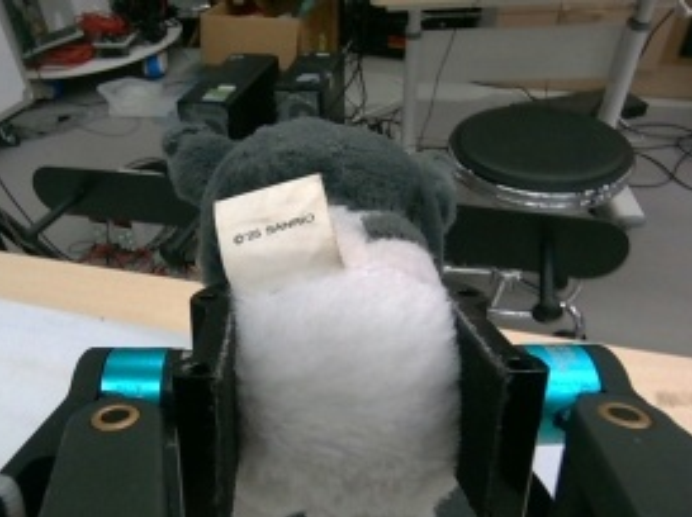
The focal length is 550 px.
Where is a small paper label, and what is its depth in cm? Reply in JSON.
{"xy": [277, 229], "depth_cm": 9.4}
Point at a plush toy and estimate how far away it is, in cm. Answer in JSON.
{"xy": [335, 381], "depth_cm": 8.5}
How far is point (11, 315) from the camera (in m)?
0.478
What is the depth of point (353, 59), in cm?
258.5
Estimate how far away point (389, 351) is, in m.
0.084
